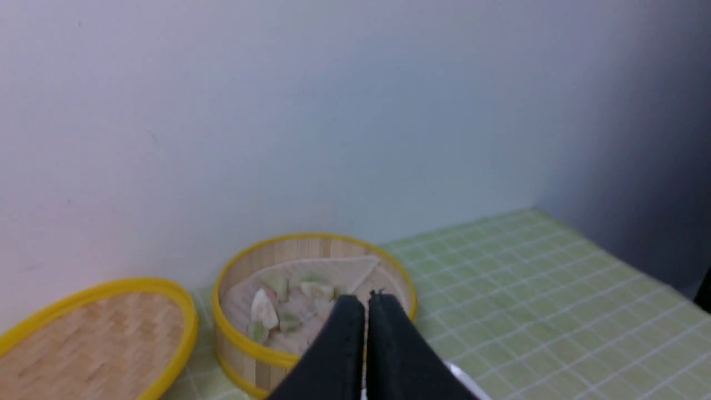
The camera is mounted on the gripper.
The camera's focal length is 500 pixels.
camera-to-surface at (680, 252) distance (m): 1.538
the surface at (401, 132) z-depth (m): 0.783
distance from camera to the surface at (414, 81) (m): 0.749
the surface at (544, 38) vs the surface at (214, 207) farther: surface at (544, 38)
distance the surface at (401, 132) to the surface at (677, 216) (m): 1.049
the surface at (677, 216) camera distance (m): 1.411
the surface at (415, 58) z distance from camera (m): 0.732
